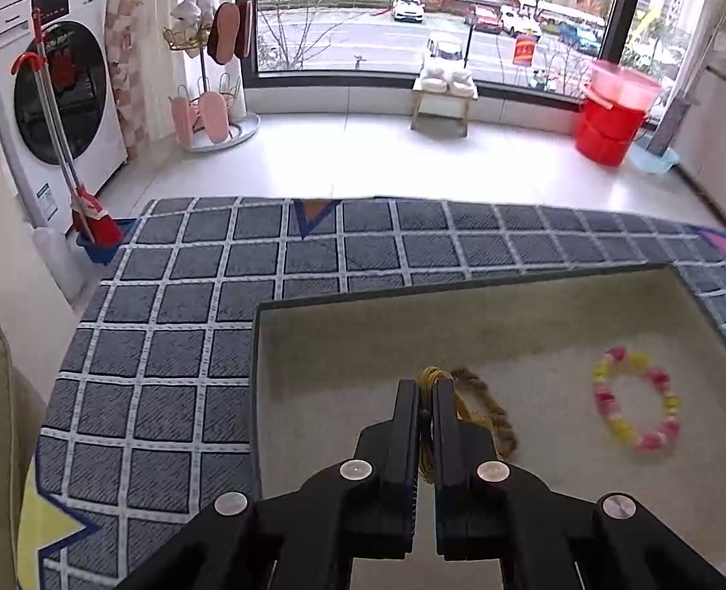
Which is closer: the spot at (560, 293), the spot at (302, 162)? Reply in plain English. Of the spot at (560, 293) and the spot at (302, 162), the lower depth value goes to the spot at (560, 293).
From where this photo was taken, how far away is the spot at (558, 288)? Reply in plain English. The picture puts the spot at (558, 288) at a depth of 228 millimetres.
Along the viewing direction, how far away is the spot at (627, 274)? Reply in plain English. Looking through the camera, the spot at (627, 274) is about 234 millimetres away.
Estimate the camera's range to the spot at (678, 126). Reply in plain English. The spot at (678, 126) has a depth from the camera of 1426 millimetres.
What is the distance between the camera and the spot at (342, 393)? Reply in plain English. The spot at (342, 393) sits 207 millimetres from the camera.
